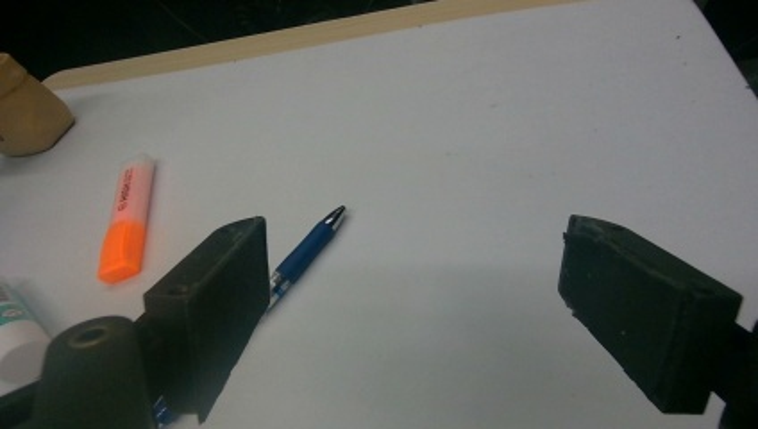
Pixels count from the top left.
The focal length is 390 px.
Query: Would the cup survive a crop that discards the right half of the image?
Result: yes
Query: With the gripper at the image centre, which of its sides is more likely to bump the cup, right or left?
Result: left
